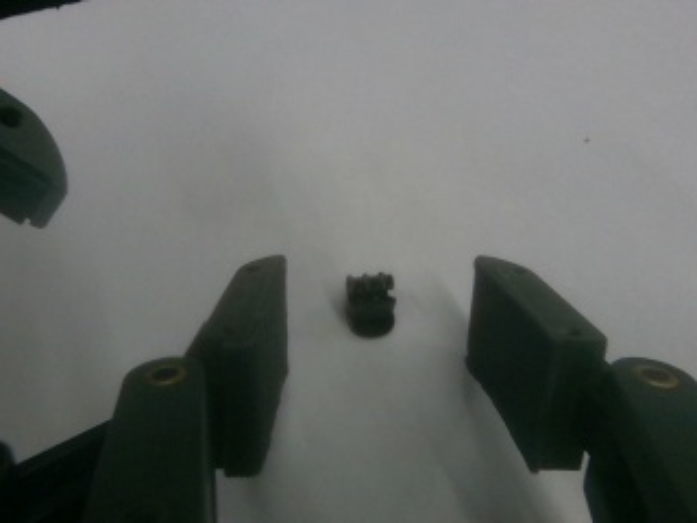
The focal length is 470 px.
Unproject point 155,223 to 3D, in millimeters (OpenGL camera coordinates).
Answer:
(-57, 11, -138)

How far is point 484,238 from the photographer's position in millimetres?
132

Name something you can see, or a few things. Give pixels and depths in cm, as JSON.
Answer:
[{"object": "small black screw", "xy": [371, 301], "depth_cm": 11.5}]

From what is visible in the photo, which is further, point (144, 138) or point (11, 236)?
point (144, 138)

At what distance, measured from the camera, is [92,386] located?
0.11 metres

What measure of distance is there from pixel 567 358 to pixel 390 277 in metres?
0.06

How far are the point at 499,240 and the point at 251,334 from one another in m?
0.09

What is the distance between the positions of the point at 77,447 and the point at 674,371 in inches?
3.25

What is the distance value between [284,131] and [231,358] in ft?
0.35

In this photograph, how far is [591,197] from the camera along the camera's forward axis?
0.455ft

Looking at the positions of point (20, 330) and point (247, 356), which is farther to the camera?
point (20, 330)

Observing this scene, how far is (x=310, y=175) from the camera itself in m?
0.15

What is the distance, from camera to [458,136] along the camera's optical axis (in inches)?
6.06

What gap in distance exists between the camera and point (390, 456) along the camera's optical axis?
0.10 metres

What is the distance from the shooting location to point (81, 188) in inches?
5.79

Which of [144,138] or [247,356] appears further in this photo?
[144,138]

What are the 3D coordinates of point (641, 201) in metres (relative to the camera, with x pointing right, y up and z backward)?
(0.084, 0.017, -0.137)

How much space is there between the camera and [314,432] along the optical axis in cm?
10.5
